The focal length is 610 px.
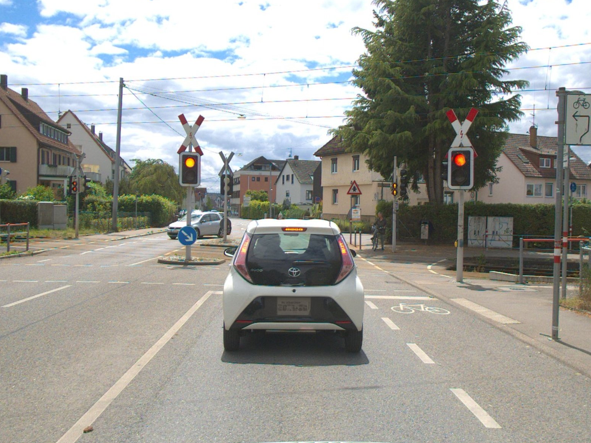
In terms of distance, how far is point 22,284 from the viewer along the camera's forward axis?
13.1 m

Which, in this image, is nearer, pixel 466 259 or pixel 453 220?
pixel 466 259

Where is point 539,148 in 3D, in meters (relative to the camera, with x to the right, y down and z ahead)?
(25.68, -7.29, 64.26)

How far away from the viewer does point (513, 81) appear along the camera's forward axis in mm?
28890

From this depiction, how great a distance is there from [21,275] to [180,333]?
27.8ft

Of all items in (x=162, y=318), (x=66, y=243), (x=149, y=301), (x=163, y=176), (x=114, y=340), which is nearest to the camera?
(x=114, y=340)

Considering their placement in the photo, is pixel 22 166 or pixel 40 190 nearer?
pixel 40 190

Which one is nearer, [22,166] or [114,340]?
[114,340]

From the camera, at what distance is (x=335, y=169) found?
58043 mm

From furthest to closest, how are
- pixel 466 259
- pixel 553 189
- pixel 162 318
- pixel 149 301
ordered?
1. pixel 553 189
2. pixel 466 259
3. pixel 149 301
4. pixel 162 318

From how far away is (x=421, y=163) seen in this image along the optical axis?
3060cm

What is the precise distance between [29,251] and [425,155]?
58.8 feet

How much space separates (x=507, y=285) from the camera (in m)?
14.6

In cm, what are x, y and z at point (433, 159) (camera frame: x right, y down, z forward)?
(674, -287, 2993)

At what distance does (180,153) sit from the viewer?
18.9 metres

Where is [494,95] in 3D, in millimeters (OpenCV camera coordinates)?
(9906, -5970, 30420)

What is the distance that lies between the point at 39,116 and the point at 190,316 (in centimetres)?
6002

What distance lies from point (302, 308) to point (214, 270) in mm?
10474

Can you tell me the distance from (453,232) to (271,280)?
78.6ft

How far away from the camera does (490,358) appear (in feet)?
22.2

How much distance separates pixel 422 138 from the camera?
1096 inches

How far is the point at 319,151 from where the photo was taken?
6006 cm

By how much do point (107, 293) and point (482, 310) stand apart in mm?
6874
